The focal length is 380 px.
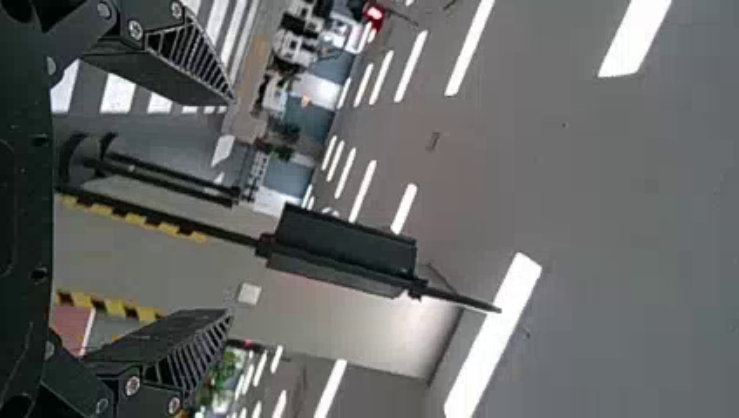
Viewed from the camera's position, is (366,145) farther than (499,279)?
Yes

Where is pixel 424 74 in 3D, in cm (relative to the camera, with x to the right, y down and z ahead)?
(77.0, -189.8, 537.2)

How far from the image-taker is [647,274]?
160.2 centimetres

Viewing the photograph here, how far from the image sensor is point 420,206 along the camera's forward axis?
160.94 inches

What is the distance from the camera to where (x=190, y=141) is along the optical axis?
4.371m

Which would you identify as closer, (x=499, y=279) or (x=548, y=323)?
(x=548, y=323)

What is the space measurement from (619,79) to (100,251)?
311.1 centimetres

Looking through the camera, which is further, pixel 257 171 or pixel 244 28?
pixel 257 171

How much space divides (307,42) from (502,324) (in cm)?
726.0

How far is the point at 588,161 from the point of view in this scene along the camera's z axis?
2.114 metres

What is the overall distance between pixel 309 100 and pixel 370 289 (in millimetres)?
8959

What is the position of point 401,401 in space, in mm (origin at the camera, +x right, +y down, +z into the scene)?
(264, 1643, 3162)

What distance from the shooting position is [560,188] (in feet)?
7.369

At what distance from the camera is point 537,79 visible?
9.173 ft

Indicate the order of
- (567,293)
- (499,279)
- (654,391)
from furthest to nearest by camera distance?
(499,279) > (567,293) > (654,391)

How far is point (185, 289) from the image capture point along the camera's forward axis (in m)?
2.325

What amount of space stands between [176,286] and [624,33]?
3.044 m

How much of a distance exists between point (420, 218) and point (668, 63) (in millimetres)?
2494

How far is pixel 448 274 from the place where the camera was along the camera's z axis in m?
3.148

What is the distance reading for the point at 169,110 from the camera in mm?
3328

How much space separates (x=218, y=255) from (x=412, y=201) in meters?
2.488

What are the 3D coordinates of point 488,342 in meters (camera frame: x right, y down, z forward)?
(0.753, 0.864, 2.391)

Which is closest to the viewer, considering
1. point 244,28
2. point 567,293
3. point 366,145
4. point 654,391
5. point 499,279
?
point 654,391
